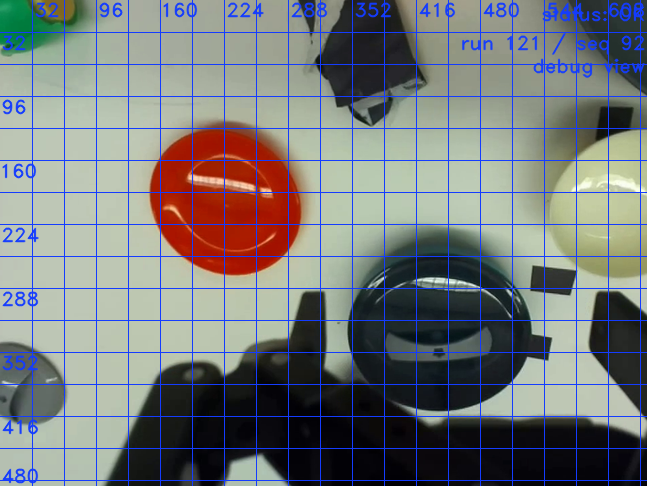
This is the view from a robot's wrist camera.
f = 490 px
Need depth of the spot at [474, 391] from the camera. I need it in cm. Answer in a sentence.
In this image, the depth of the spot at [474, 391] is roughly 31.7 cm.
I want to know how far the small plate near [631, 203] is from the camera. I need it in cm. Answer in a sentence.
The camera sees the small plate near [631, 203] at a depth of 28.5 cm.
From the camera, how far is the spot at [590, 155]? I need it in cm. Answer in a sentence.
From the viewpoint of this photo, the spot at [590, 155] is 27.7 cm away.
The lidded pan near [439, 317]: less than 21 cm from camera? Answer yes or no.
no
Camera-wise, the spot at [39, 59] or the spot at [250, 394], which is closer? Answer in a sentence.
Comparing the spot at [39, 59] with the spot at [250, 394], the nearer to the camera is the spot at [250, 394].
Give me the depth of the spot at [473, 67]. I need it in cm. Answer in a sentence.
As far as I can tell, the spot at [473, 67] is 27.4 cm from the camera.
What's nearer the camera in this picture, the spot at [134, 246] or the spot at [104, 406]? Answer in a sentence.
Of the spot at [104, 406] and the spot at [134, 246], the one nearer the lens is the spot at [134, 246].
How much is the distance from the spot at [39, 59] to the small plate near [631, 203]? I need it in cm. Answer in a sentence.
The small plate near [631, 203] lies at a distance from the spot at [39, 59] of about 36.8 cm.
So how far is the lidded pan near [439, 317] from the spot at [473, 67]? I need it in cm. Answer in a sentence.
The direct distance between the lidded pan near [439, 317] and the spot at [473, 67] works out to 14.8 cm.
